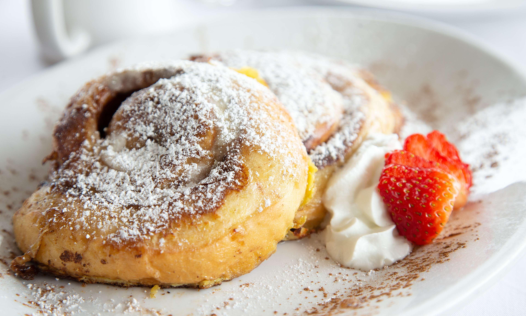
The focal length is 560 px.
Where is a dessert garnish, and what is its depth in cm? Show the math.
Location: (424, 185)
Edges: (412, 241), (435, 130)
Apparent size = √((435 − 412)² + (241 − 130)²) = 113 px
Physical size ≈ 4.0 cm
Distance = focal length × physical size / apparent size = 560 × 4.0 / 113 = 19.8 cm
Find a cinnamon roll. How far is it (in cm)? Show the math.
Location: (165, 180)
Edges: (16, 231), (297, 134)
Apparent size = √((297 − 16)² + (231 − 134)²) = 297 px
Physical size ≈ 9.9 cm
Distance = focal length × physical size / apparent size = 560 × 9.9 / 297 = 18.7 cm
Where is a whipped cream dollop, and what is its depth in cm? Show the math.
Location: (363, 209)
Edges: (362, 269), (370, 134)
Apparent size = √((370 − 362)² + (269 − 134)²) = 135 px
Physical size ≈ 4.9 cm
Distance = focal length × physical size / apparent size = 560 × 4.9 / 135 = 20.3 cm
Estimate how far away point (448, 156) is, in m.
0.219
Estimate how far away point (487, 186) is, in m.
0.214
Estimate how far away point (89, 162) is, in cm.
19.8
